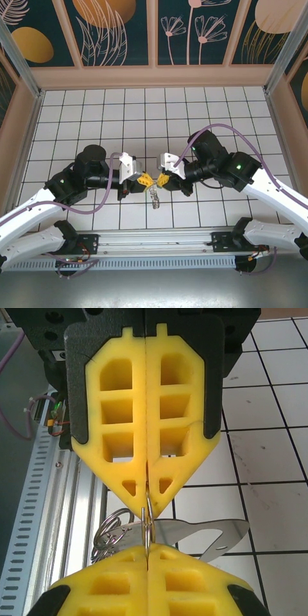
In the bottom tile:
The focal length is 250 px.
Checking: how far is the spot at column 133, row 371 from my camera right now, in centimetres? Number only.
8.2

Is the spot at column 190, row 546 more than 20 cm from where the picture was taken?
Yes

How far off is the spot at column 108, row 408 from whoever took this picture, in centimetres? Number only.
8.7

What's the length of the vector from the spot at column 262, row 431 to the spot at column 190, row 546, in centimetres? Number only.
23.0

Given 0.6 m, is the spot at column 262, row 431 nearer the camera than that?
Yes

